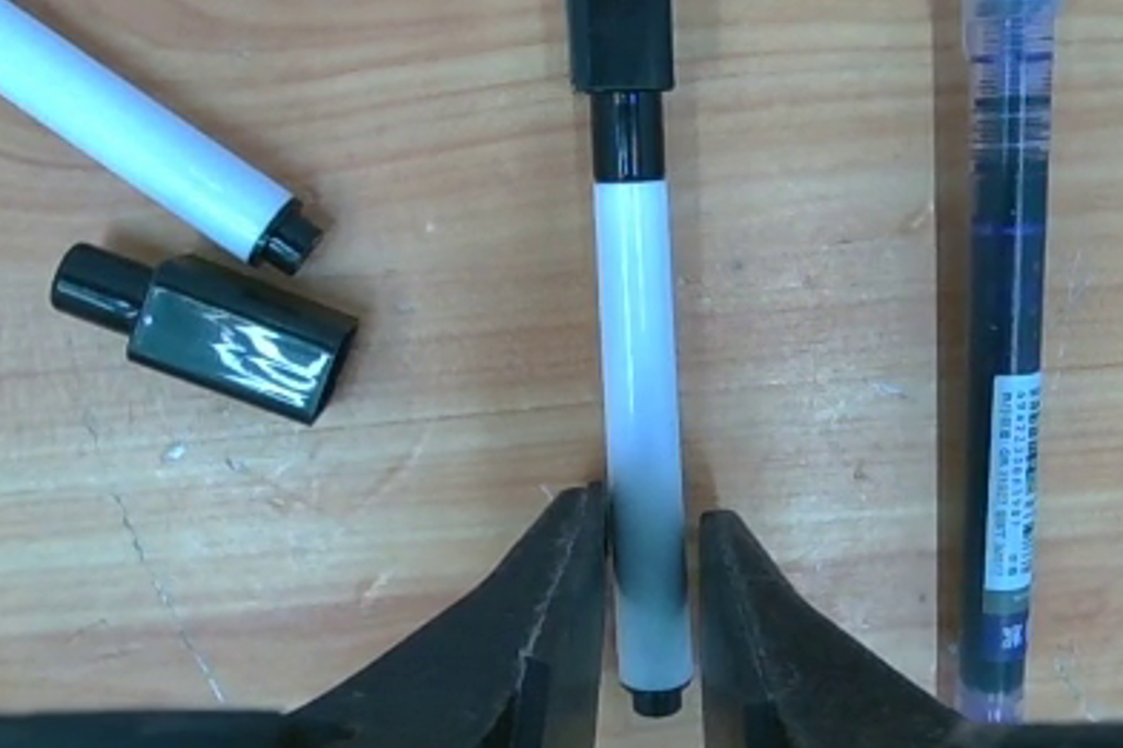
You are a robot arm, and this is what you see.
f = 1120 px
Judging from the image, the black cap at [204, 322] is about 0.03m long.
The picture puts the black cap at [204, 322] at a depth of 0.13m.
